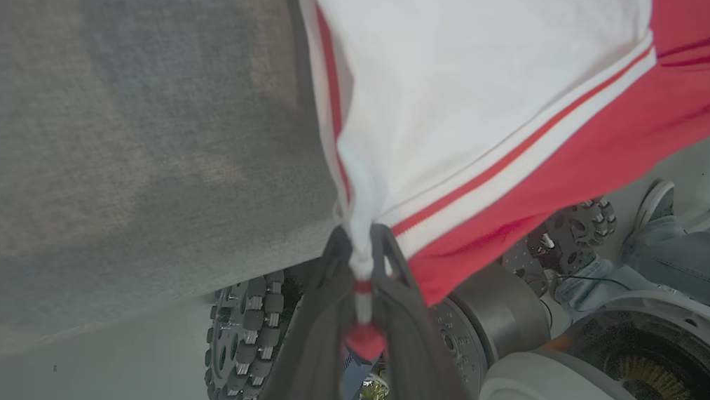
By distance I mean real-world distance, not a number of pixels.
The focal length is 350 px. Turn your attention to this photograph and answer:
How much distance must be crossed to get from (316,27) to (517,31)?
7.3 centimetres

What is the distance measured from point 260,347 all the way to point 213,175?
12.41 inches

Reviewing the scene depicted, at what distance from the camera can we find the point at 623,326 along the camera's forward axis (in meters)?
0.30

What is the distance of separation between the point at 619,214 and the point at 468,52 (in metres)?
0.91

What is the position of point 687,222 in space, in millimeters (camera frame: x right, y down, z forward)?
(987, 67, 960)

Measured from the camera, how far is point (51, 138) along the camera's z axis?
0.322 feet

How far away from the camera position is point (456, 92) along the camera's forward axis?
11.7 centimetres

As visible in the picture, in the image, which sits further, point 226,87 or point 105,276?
point 105,276

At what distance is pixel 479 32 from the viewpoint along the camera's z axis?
113 mm

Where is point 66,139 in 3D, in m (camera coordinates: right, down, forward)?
(-0.083, -0.017, 0.100)

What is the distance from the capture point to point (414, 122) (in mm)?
113

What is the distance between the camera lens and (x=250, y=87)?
11.0 centimetres

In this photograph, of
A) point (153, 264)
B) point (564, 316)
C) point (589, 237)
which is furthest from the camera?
point (564, 316)

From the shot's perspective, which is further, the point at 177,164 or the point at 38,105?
the point at 177,164

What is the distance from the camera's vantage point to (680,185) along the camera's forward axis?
86.1cm

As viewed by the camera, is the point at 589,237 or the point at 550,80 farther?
the point at 589,237

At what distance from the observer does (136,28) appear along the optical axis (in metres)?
0.09

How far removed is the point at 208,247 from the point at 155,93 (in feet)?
0.21

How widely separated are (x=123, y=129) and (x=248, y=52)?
0.04 metres

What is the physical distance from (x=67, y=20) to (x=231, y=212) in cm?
7.5

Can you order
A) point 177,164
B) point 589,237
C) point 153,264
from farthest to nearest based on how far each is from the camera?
point 589,237, point 153,264, point 177,164

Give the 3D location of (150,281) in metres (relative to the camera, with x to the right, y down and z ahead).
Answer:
(-0.081, 0.032, 0.140)

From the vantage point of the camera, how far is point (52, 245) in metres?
0.12
